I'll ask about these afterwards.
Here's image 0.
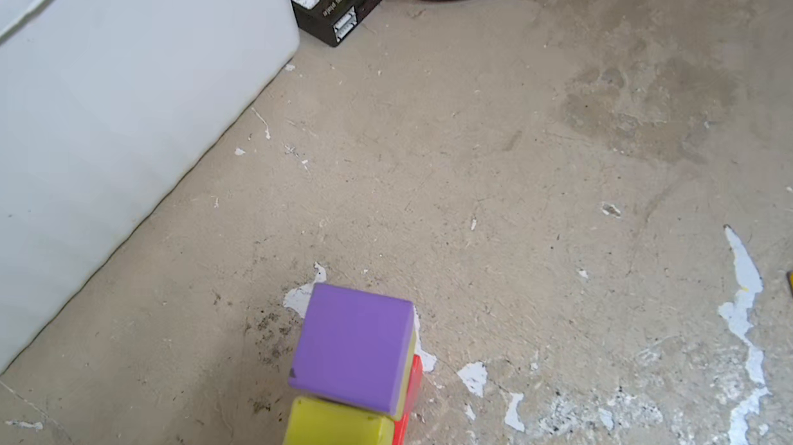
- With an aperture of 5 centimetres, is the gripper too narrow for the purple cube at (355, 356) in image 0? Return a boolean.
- false
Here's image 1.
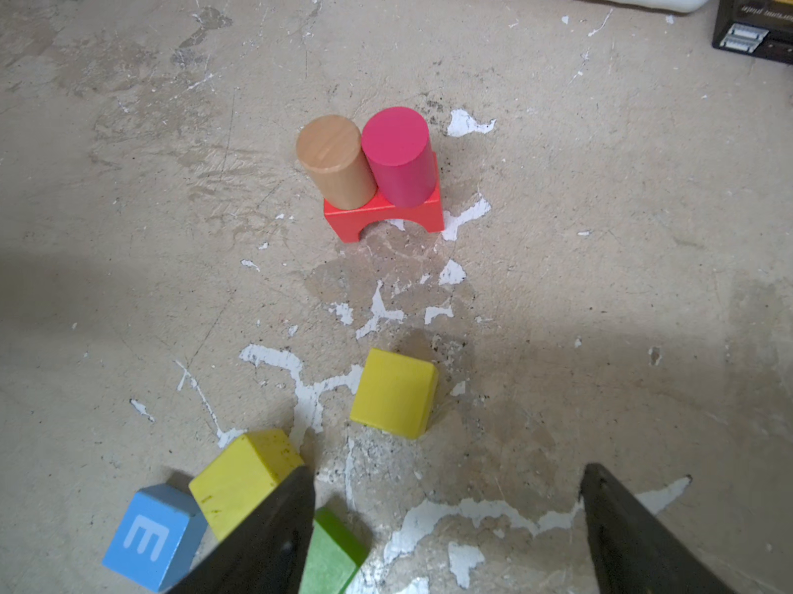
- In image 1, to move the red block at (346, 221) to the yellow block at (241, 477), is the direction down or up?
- down
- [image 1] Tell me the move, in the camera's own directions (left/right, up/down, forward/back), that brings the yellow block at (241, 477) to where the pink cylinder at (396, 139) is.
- 6.3 centimetres to the right, 13.3 centimetres up, 0.7 centimetres forward
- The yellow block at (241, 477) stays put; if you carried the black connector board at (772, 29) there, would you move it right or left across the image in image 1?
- left
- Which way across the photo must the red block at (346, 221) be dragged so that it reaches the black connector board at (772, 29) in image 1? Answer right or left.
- right
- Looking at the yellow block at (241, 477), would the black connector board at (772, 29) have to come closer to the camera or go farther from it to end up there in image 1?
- closer
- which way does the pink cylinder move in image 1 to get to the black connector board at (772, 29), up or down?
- up
